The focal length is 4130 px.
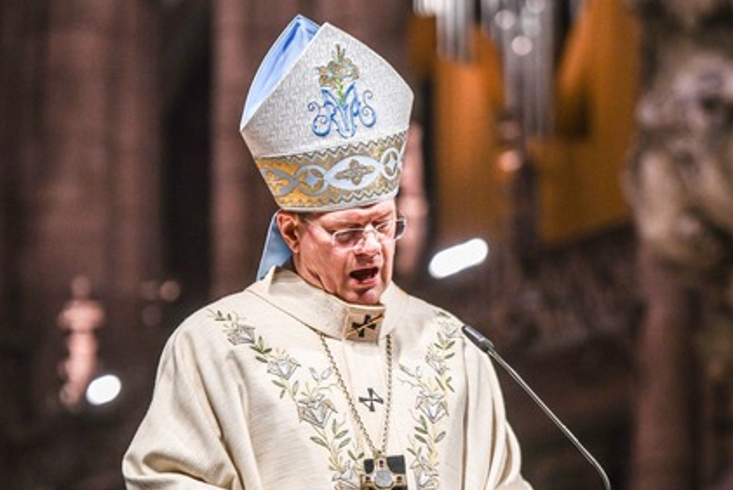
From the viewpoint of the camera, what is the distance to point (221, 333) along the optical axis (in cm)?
661

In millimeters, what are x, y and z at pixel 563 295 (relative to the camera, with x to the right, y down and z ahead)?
(1025, 263, 21534)

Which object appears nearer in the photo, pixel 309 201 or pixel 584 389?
pixel 309 201

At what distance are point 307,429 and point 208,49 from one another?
3388 centimetres

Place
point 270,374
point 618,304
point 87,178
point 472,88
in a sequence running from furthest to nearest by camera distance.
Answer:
point 87,178 → point 472,88 → point 618,304 → point 270,374

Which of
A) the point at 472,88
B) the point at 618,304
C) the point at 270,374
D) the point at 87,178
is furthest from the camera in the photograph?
the point at 87,178

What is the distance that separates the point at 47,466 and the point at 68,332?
3.21 feet

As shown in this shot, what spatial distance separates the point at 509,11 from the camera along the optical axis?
915 inches

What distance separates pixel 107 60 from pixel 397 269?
9077 millimetres

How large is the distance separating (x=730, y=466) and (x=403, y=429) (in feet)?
34.7

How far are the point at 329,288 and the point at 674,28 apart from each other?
696 cm

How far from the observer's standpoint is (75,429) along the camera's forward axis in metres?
28.8

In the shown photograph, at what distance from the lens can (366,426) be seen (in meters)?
6.65

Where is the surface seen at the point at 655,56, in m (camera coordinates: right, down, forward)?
(0.96, -0.63, 13.75)

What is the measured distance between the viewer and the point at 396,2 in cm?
2321

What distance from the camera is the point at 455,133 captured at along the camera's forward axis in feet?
82.5

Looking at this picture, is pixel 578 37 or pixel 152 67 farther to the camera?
pixel 152 67

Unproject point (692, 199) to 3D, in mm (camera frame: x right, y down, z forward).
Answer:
(1030, -143, 13083)

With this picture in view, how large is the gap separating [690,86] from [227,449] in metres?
6.55

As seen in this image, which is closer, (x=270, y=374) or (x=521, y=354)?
(x=270, y=374)

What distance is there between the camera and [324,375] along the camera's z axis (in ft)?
21.9

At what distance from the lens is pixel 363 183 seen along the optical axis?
6589 millimetres

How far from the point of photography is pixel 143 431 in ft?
21.1
